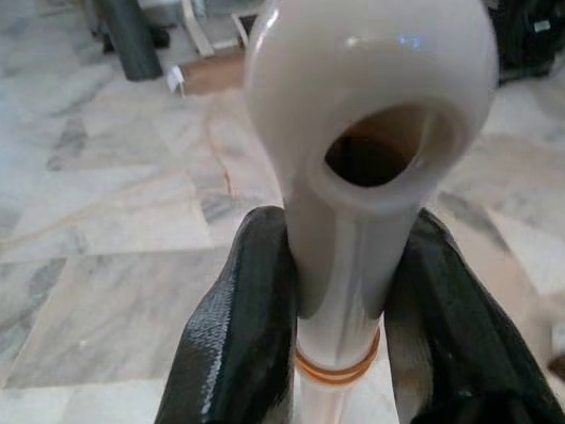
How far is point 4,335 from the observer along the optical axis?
94.8 cm

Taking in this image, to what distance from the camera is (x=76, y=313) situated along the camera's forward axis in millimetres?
967

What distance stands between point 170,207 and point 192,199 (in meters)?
0.061

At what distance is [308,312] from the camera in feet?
0.295

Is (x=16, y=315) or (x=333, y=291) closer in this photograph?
(x=333, y=291)

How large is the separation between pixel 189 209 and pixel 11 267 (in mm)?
432

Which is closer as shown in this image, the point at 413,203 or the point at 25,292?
the point at 413,203

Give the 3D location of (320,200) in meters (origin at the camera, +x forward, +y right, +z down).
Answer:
(0.063, 0.006, -0.002)

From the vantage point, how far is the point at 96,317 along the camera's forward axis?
957mm

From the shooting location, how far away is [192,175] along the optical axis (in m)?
1.229

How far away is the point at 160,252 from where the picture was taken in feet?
3.471

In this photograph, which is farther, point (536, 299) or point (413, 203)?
point (536, 299)

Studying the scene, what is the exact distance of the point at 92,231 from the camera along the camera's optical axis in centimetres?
112.1

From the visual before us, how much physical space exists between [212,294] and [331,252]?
0.068 feet

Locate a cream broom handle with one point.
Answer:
(370,78)

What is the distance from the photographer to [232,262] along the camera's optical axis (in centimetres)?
8.0

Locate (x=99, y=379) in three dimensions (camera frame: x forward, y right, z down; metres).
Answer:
(0.869, -0.354, 0.326)

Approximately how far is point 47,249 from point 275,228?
3.808 feet
